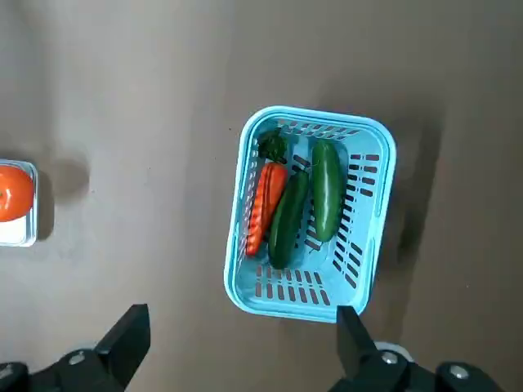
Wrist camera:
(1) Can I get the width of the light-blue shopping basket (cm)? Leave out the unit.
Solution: 20.0
